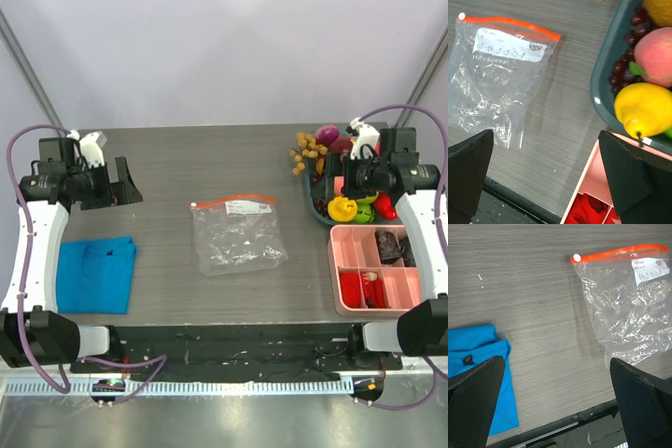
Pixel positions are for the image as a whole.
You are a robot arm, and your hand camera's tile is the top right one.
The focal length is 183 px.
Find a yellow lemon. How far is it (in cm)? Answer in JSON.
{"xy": [646, 108], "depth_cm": 21.5}
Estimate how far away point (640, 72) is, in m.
0.233
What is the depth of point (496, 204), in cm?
45.8
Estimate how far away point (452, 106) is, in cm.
37.0
